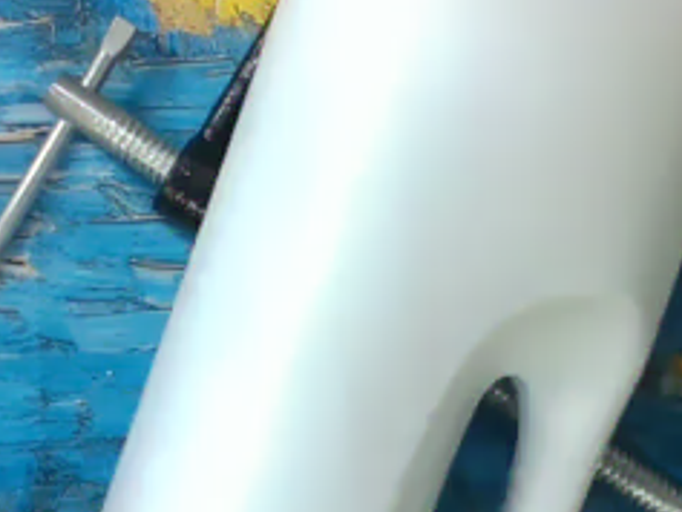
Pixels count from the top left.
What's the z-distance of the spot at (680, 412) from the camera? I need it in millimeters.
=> About 416 mm.
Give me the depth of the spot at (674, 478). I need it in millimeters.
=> Close to 394 mm.
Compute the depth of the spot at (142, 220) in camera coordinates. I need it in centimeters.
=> 41.8 cm.
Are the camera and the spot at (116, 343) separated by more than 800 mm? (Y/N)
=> N
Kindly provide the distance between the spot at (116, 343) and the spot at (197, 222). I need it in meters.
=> 0.051 m or so.
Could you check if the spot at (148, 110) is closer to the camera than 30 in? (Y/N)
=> Y
